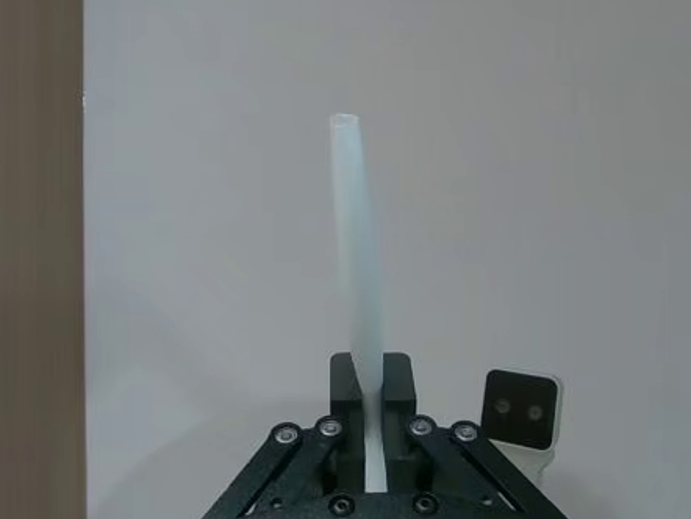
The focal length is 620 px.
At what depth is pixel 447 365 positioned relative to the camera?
70.3 centimetres

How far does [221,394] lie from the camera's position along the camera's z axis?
0.74m

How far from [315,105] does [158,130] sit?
197 mm

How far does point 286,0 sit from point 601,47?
0.37m

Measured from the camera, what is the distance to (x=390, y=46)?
0.71 metres

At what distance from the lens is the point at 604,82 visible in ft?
2.22

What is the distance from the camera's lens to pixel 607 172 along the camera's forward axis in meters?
0.68

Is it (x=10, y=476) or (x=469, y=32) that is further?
(x=469, y=32)

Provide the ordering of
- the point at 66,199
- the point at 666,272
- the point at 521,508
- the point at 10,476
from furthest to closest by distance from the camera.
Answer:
the point at 66,199 → the point at 666,272 → the point at 10,476 → the point at 521,508

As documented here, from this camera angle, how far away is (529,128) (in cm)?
68.9

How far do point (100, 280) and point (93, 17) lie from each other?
0.33 m

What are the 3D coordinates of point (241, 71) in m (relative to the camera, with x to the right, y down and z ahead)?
(-0.125, -0.228, 0.737)

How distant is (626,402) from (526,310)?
0.15 meters

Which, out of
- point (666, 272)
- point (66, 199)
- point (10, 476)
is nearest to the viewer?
point (10, 476)

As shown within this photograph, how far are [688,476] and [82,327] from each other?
2.353 ft

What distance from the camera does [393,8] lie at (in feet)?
2.32

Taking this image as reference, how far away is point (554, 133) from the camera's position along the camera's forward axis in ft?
2.25

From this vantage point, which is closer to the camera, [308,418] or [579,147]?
[579,147]

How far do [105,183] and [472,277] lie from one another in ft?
1.51

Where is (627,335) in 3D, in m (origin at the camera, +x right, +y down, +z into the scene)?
(0.311, 0.083, 0.676)

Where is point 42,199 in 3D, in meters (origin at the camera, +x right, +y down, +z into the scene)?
(-0.337, -0.067, 0.681)

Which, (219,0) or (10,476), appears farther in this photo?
(219,0)

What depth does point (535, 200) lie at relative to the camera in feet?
2.26
